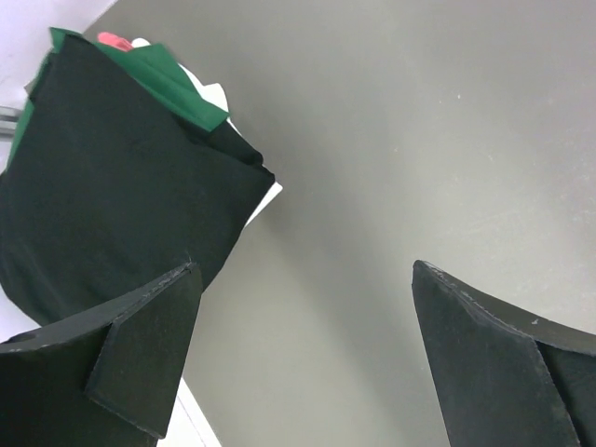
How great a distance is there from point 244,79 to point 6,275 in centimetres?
27.8

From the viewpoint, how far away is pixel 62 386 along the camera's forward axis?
6.7cm

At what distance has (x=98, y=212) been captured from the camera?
0.960 ft

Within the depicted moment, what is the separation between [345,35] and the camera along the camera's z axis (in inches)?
12.30

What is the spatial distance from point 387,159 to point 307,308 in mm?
162

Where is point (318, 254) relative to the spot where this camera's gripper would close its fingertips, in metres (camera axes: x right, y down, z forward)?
(0.015, 0.010, 0.200)

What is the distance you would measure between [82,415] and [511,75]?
336 mm

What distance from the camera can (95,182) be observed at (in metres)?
0.287

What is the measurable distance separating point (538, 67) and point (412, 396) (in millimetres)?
305

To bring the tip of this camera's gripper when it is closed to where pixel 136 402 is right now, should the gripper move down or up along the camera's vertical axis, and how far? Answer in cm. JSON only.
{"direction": "down", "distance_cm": 2.8}

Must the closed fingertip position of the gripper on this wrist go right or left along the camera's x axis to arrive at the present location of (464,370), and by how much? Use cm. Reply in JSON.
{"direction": "right", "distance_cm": 4.4}

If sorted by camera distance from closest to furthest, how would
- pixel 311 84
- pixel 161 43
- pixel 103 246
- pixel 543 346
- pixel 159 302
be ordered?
pixel 543 346, pixel 159 302, pixel 103 246, pixel 311 84, pixel 161 43

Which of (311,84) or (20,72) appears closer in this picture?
(311,84)

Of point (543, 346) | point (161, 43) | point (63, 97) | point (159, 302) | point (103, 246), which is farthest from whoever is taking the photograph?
point (161, 43)

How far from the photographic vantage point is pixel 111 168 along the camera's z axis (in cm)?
28.1

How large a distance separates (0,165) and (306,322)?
38.3cm

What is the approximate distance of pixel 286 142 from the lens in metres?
0.340

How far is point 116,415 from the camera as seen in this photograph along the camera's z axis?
85mm

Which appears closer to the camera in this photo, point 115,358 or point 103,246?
point 115,358

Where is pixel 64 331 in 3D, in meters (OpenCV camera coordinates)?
(-0.052, 0.024, 0.079)

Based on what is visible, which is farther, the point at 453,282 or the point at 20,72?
the point at 20,72

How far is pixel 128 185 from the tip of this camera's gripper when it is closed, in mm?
197

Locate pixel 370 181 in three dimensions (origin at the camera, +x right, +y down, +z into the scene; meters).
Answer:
(0.060, -0.038, 0.326)

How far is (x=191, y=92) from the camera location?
0.321 meters

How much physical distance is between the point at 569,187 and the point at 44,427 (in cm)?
34.6

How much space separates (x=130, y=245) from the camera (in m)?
0.296

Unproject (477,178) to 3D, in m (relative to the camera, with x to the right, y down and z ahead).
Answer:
(0.146, -0.038, 0.302)
